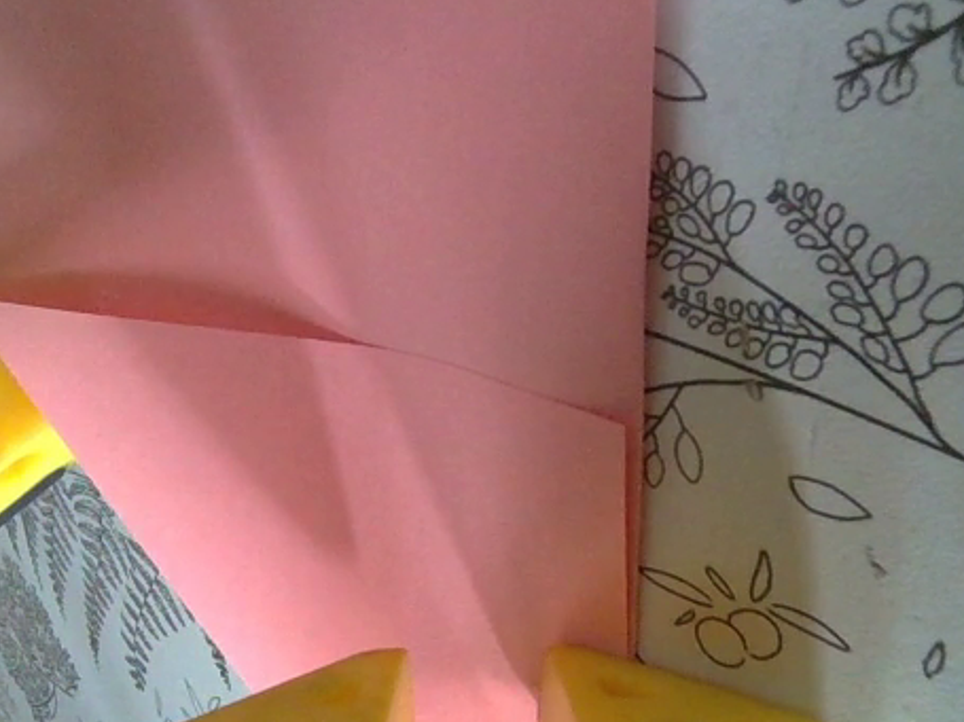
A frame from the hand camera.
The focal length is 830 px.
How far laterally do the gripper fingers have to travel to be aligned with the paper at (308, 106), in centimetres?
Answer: 1.9 centimeters to the left
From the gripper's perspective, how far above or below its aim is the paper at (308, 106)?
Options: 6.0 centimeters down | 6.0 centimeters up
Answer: 6.0 centimeters up
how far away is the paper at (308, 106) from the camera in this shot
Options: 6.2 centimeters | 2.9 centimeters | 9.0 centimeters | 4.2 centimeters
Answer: 9.0 centimeters
